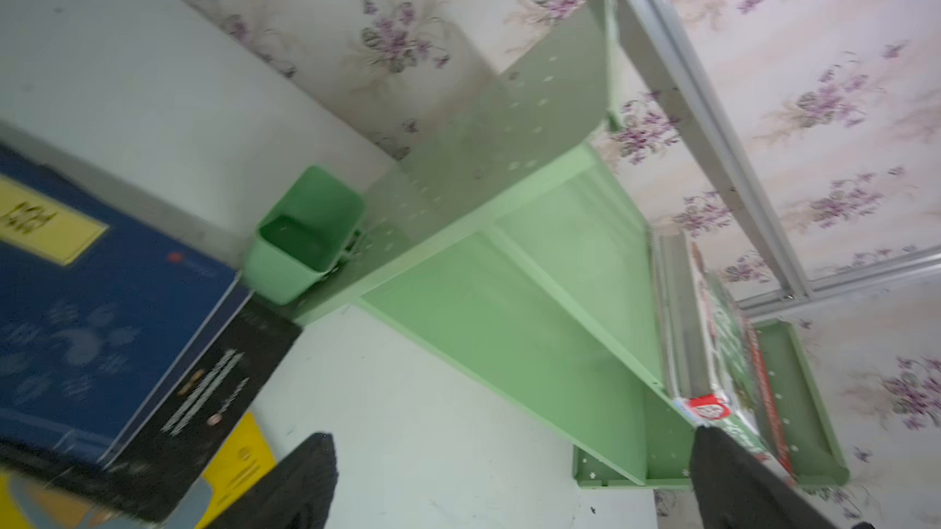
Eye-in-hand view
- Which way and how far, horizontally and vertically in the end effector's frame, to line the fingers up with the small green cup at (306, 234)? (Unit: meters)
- 0.227 meters to the left, then 0.085 meters down.
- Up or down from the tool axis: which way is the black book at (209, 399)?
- Down.
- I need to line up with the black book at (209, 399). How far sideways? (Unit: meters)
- 0.235 meters to the left.
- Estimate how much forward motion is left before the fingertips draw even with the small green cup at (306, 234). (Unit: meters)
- About 0.293 meters.
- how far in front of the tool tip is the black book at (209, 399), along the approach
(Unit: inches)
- About 5.4 inches.
